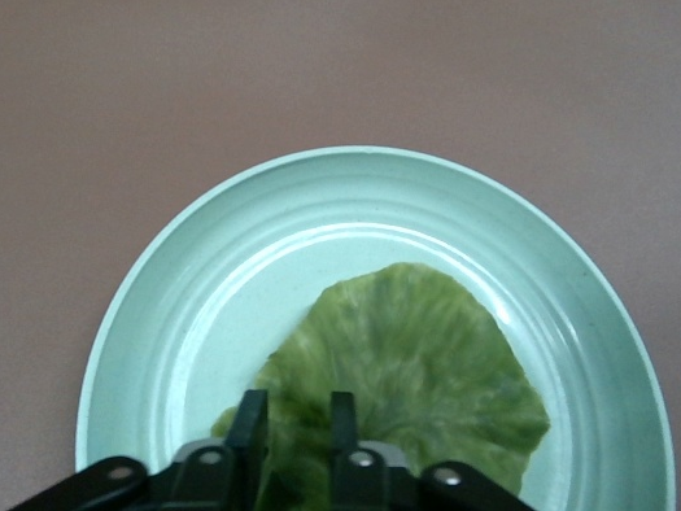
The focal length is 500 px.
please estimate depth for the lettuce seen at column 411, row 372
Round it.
19 cm
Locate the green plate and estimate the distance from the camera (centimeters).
column 171, row 280, 18 cm
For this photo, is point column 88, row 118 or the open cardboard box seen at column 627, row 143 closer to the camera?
not found
